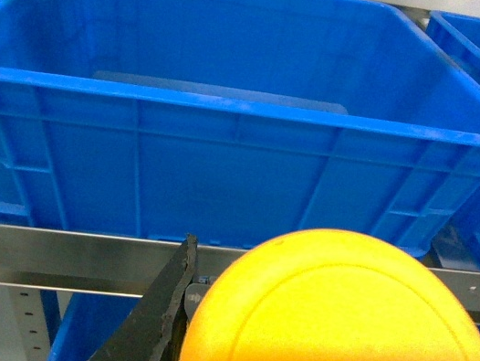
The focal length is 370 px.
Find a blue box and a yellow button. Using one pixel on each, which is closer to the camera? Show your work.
Blue box: at (203, 102), depth ~ 22.6 cm
Yellow button: at (330, 317), depth ~ 6.7 cm
Depths: 6.7 < 22.6
Closer to the camera: yellow button
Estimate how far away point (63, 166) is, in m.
0.272
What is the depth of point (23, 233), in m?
0.311
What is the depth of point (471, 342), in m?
0.066
